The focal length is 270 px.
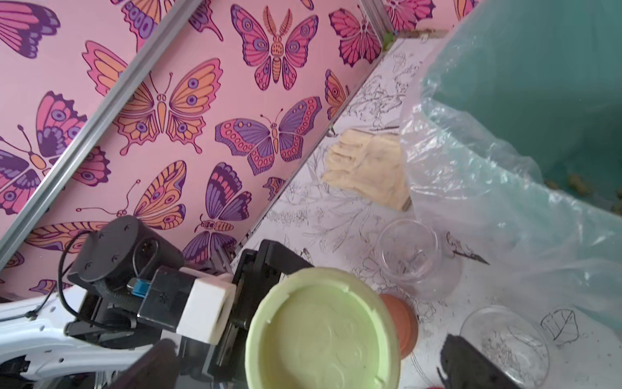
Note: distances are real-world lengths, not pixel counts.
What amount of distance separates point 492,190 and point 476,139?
0.099 ft

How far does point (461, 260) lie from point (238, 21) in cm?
60.0

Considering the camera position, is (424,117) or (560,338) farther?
(560,338)

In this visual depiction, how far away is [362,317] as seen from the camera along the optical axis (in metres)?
0.146

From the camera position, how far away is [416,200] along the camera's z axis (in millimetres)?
209

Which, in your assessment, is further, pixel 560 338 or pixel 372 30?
pixel 372 30

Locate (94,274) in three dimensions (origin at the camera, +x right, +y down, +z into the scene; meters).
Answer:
(-0.165, 0.057, 0.206)

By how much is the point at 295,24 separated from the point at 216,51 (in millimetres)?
199

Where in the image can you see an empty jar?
[409,256]

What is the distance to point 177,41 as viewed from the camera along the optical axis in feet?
1.792

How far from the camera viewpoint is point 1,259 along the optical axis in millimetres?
512

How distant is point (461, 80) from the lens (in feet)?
0.698

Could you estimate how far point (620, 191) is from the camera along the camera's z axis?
30.5 centimetres

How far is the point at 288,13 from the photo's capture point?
633mm

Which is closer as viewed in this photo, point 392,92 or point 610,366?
point 610,366

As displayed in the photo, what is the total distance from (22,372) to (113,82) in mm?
451

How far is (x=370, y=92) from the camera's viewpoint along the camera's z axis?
681mm

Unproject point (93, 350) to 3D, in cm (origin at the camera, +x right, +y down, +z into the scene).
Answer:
(-29.5, 19.7, 36.4)
